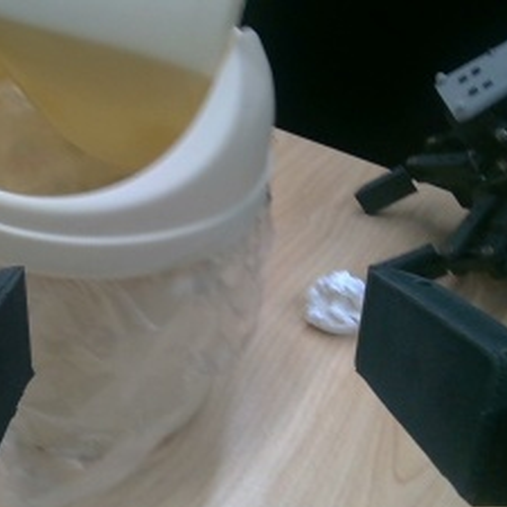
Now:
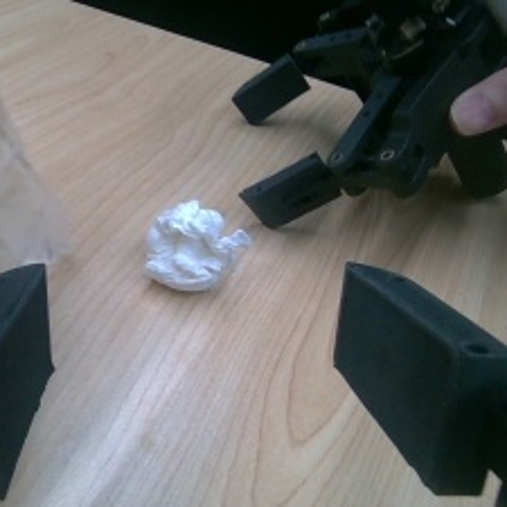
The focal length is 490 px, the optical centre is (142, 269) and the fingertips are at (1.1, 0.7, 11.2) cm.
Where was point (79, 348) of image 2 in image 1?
[264, 365]
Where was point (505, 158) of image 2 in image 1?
out of view
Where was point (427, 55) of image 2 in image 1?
out of view
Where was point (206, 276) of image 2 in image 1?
[351, 323]
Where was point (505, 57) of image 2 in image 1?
out of view
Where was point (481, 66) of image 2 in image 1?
out of view
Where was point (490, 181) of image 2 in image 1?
out of view
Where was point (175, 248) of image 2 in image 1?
[329, 302]
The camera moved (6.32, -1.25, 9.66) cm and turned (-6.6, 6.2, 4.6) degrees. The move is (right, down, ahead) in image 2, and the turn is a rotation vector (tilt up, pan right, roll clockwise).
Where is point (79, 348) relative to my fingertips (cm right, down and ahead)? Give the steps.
Same point in image 1: (264, 365)
Lens distortion: small
With the camera's turn undone = (264, 365) rotated by (6.6, -6.2, -4.6) degrees = (212, 298)
Shift in x = 212 − 79 = 133 px
Pixels from centre = 212 − 142 = 70 px
Depth = (focal length × move right − pixels from centre × move ahead) ÷ shift = (490 × 6.32 − 70 × 9.66) ÷ 133 = (3096.8 − 676.2) ÷ 133 = 2420.6 ÷ 133 = 18.2 cm
Right of the camera = (x − centre x) × depth ÷ focal length = (79 − 142) × 18.2 ÷ 490 = -2.3 cm
Down from the camera = (y − centre y) × depth ÷ focal length = (348 − 269) × 18.2 ÷ 490 = 2.9 cm
Offset = (right, down, depth) − fingertips = (-2.3, 2.9, 18.2) − (1.1, 0.7, 11.2) = (-3.4, 2.2, 7.0) cm
If I closed now, would that point be between the fingertips? no
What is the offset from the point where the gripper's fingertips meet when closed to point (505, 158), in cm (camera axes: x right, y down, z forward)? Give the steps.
Same point in image 1: out of view, so can't triangulate
Estimated depth ≈ 24.9 cm
Right of the camera ≈ 18.7 cm
Down from the camera ≈ -5.7 cm
Offset = (right, down, depth) − fingertips = (18.7, -5.7, 24.9) − (1.1, 0.7, 11.2) = (17.6, -6.4, 13.7) cm
If I closed now, would that point be between the fingertips? no
